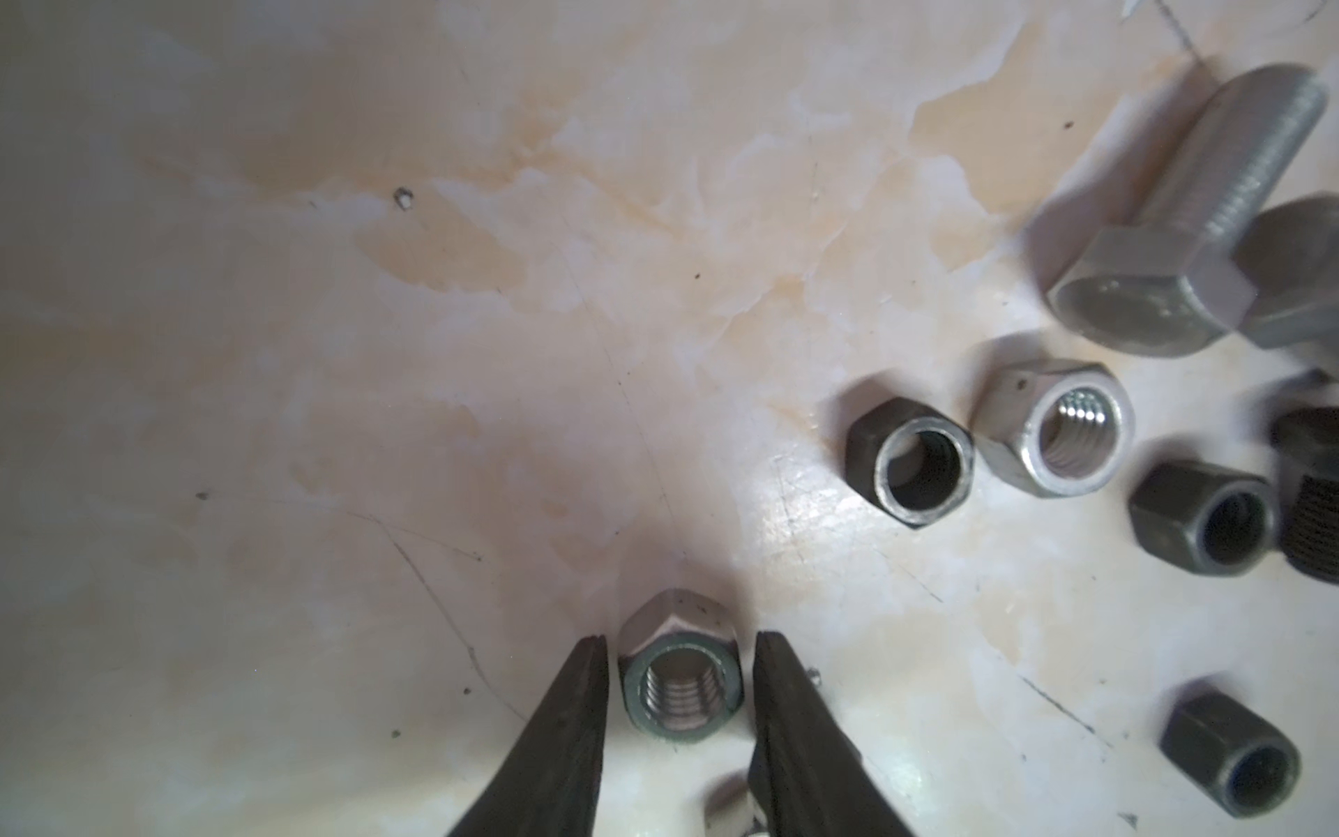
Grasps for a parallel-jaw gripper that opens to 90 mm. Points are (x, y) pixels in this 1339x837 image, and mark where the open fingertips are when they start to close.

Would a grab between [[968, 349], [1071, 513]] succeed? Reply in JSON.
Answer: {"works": true}

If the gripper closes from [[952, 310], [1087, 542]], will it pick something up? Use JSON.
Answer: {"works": true}

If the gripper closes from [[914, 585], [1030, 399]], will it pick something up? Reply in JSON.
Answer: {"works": false, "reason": "slips"}

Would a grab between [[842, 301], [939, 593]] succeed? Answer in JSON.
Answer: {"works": true}

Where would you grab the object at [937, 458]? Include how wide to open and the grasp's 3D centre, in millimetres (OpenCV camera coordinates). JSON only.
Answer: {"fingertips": [[845, 552], [949, 352]], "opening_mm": 44, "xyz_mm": [46, 11, 97]}

